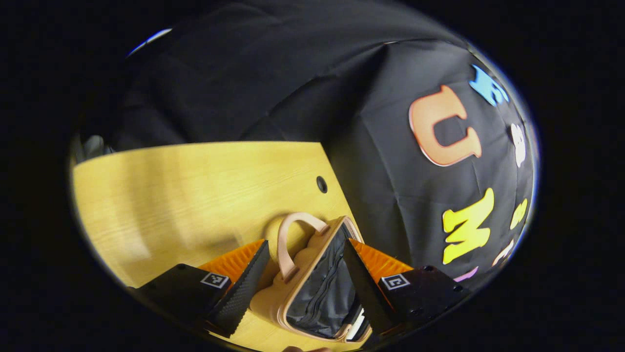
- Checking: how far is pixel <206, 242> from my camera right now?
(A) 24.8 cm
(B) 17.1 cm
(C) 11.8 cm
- (C) 11.8 cm
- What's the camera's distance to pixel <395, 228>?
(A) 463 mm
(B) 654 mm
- (A) 463 mm
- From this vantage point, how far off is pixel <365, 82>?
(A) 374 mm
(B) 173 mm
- (A) 374 mm
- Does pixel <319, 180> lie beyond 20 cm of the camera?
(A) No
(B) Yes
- (B) Yes
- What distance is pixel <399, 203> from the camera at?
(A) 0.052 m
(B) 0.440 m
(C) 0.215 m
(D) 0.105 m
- (B) 0.440 m
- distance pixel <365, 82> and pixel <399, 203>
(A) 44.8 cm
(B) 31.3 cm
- (A) 44.8 cm
